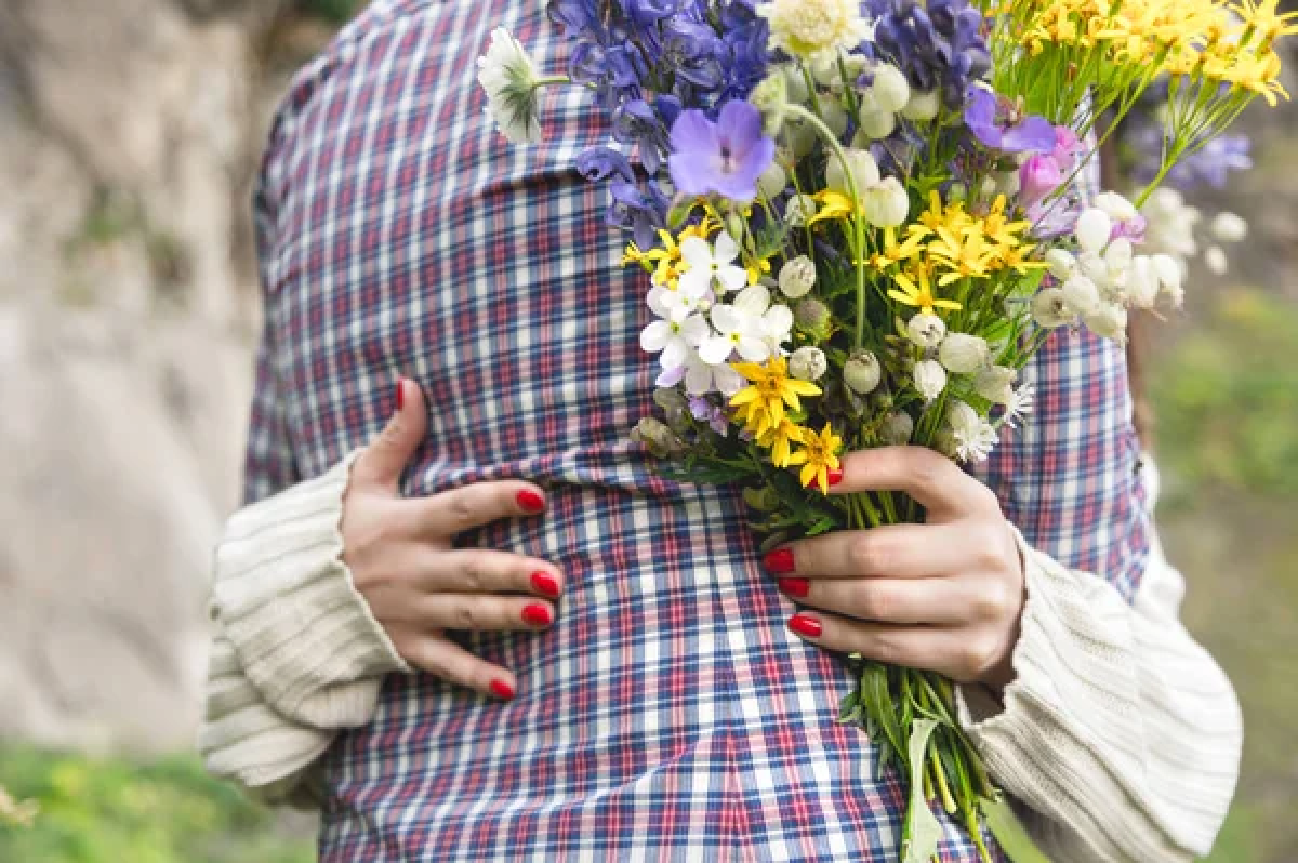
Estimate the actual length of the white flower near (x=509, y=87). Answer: Best guess, 5.8 cm.
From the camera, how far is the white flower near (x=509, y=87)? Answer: 104.6 cm, roughly.
